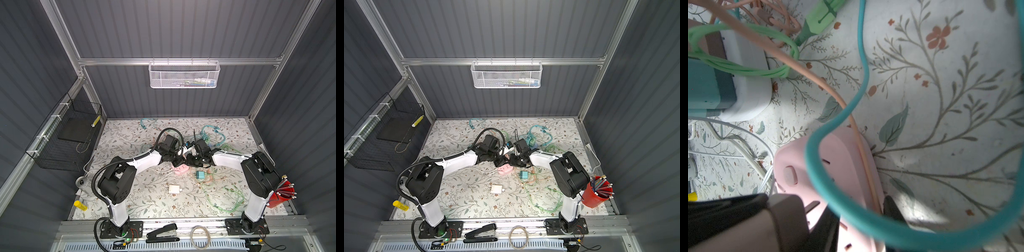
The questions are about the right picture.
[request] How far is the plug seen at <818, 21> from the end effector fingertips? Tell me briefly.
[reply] The plug seen at <818, 21> is 13.3cm away.
